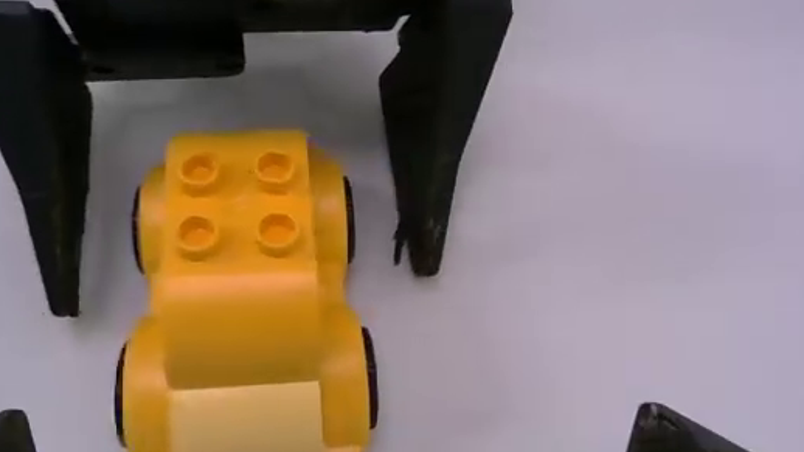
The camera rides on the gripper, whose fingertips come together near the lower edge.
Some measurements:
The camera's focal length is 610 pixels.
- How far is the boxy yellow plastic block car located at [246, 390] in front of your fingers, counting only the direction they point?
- 3.1 centimetres
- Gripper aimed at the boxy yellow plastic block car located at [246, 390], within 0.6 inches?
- no
